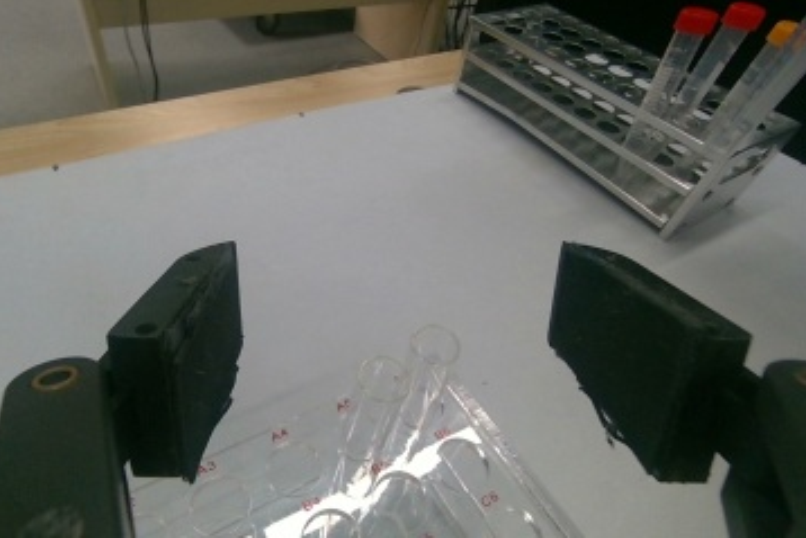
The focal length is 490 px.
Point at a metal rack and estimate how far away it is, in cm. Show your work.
Location: (593, 79)
Edges: (464, 55), (745, 187)
Apparent size = √((745 - 464)² + (187 - 55)²) = 310 px
Actual size ≈ 25.2 cm
Depth = focal length × actual size / apparent size = 490 × 25.2 / 310 = 39.8 cm
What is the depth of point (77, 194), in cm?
33.5
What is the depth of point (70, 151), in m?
0.400
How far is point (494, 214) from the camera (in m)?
0.361
